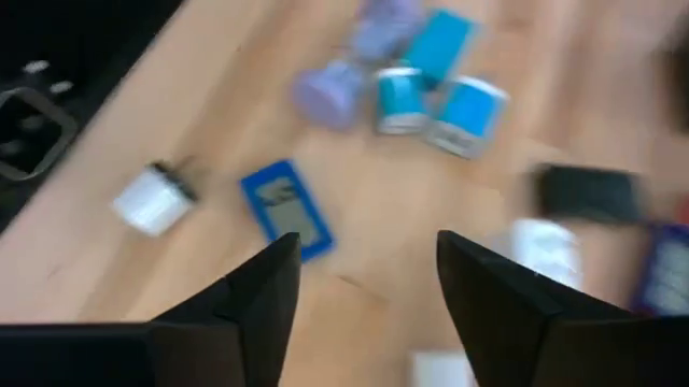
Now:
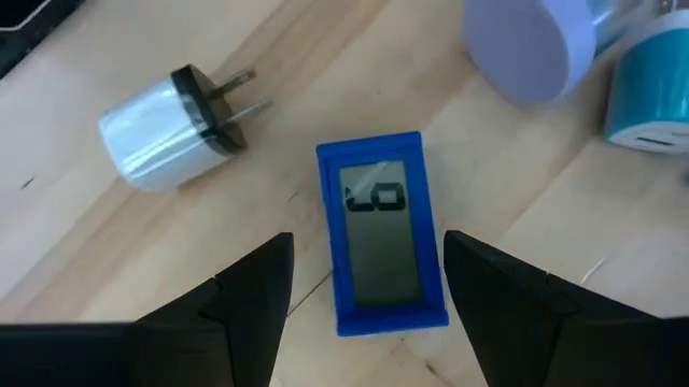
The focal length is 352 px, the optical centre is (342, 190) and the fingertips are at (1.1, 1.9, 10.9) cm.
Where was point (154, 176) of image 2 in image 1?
[155, 223]
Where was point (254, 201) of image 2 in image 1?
[213, 225]
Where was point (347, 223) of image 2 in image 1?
[268, 214]
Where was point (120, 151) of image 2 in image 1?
[130, 214]
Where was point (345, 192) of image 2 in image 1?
[261, 200]
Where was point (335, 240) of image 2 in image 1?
[265, 225]
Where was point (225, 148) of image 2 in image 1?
[190, 199]
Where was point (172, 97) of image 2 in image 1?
[152, 176]
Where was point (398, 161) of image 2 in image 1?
[285, 175]
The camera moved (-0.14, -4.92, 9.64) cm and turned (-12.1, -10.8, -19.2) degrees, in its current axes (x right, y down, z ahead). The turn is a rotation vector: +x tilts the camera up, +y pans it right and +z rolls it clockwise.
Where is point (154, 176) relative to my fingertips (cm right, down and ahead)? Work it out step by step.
Same point in image 1: (155, 223)
Lens distortion: small
With the camera's turn undone = (155, 223) rotated by (12.1, 10.8, 19.2) degrees = (241, 101)
Parallax in x = 241 - 154 = 87 px
Pixels from centre = 241 - 342 = -101 px
Depth = (focal length * move right - pixels from centre * move ahead) / parallax = (352 * (-0.14) - (-101) * 9.64) / 87 = (-49.28 - (-973.64)) / 87 = 924.36 / 87 = 10.6 cm
Right of the camera = (x - centre x) * depth / focal length = (154 - 342) * 10.6 / 352 = -5.7 cm
Down from the camera = (y - centre y) * depth / focal length = (176 - 190) * 10.6 / 352 = -0.4 cm
From the fingertips = (right, down, depth) - fingertips = (-5.7, -0.4, 10.6) - (1.1, 1.9, 10.9) = (-6.8, -2.3, -0.3) cm
Between the fingers? no
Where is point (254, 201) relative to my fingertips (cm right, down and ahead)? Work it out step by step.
Same point in image 1: (213, 225)
Lens distortion: small
With the camera's turn undone = (213, 225) rotated by (12.1, 10.8, 19.2) degrees = (290, 120)
Parallax in y = 120 - 201 = -81 px
Pixels from centre = 120 - 190 = -70 px
Depth = (focal length * move down - pixels from centre * move ahead) / parallax = (352 * (-4.92) - (-70) * 9.64) / (-81) = (-1731.84 - (-674.8)) / (-81) = -1057.04 / (-81) = 13.0 cm
Right of the camera = (x - centre x) * depth / focal length = (254 - 342) * 13.0 / 352 = -3.2 cm
Down from the camera = (y - centre y) * depth / focal length = (201 - 190) * 13.0 / 352 = 0.4 cm
From the fingertips = (right, down, depth) - fingertips = (-3.2, 0.4, 13.0) - (1.1, 1.9, 10.9) = (-4.3, -1.5, 2.1) cm
Between the fingers? no
